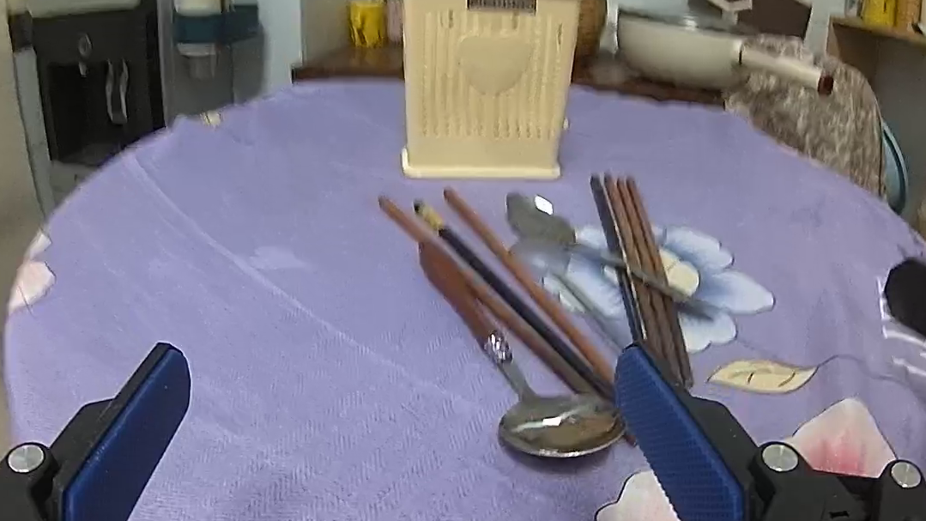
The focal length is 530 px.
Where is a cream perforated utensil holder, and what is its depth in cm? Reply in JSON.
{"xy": [488, 51], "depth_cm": 38.7}
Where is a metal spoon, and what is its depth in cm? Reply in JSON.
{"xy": [570, 427], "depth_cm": 16.7}
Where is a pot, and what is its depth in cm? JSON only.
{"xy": [689, 47], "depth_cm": 76.3}
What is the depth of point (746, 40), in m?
0.731
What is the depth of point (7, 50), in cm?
77.9
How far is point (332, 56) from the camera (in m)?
1.052
